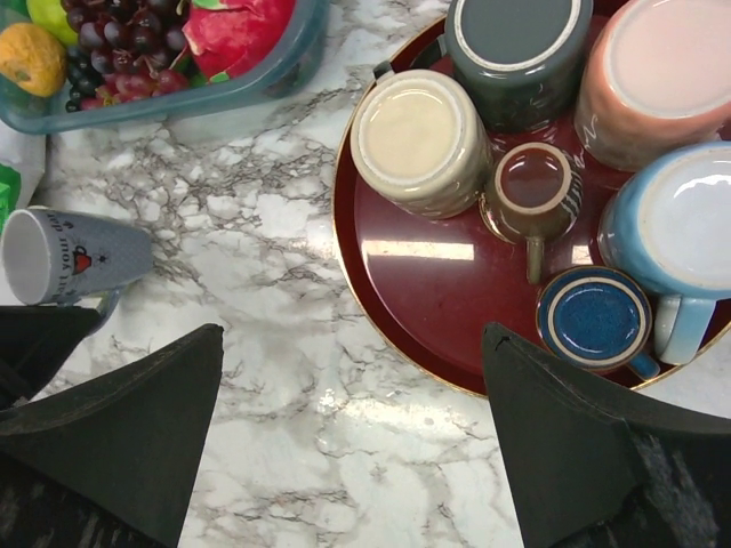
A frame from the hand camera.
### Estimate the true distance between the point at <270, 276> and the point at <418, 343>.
0.153m

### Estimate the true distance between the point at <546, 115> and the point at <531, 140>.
0.025m

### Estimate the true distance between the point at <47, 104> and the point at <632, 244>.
0.549m

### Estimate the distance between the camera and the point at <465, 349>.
0.354m

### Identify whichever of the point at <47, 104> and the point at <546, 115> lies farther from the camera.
the point at <47, 104>

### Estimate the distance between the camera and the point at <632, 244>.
0.241m

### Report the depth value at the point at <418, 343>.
0.365m

